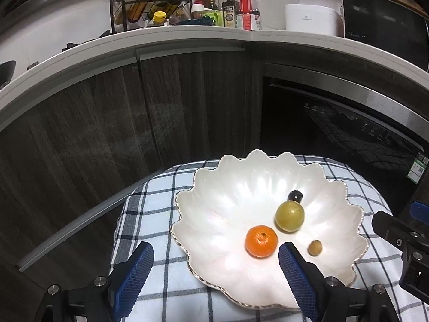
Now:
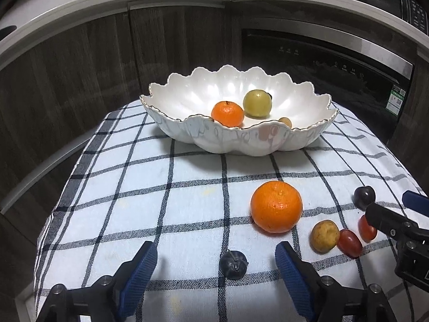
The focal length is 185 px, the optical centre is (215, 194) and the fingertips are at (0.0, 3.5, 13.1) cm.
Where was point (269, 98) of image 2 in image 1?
[302, 213]
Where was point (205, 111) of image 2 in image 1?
[236, 218]
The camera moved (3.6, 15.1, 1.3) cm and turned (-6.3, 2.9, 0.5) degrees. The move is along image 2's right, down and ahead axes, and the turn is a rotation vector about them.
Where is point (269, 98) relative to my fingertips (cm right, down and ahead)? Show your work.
Same point in image 1: (302, 213)
Lens distortion: too large to triangulate
Estimated depth ~ 25.7 cm
Right of the camera ~ 8.5 cm
Down from the camera ~ -15.4 cm
Offset = (right, down, depth) - fingertips = (8.5, -15.4, 25.7) - (0.0, 3.5, 13.1) = (8.5, -18.9, 12.6) cm
Between the fingers? no
